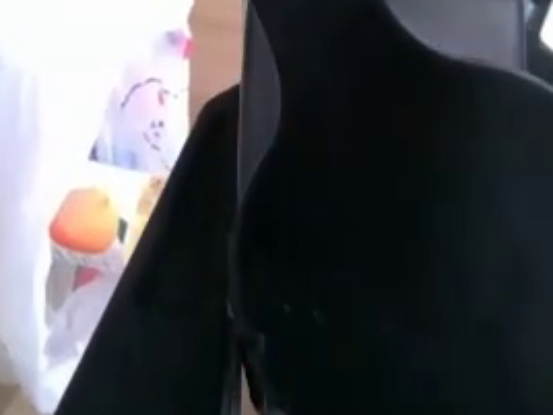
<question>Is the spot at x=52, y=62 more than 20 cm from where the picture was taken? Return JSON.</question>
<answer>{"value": true}</answer>
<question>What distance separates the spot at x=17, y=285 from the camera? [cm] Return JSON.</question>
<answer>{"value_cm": 37.5}</answer>
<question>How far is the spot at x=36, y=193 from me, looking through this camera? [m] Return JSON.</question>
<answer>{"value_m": 0.351}</answer>
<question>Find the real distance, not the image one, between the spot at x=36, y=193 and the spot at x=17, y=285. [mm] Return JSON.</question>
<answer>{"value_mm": 58}</answer>
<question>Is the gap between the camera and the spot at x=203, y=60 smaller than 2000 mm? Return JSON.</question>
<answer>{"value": true}</answer>
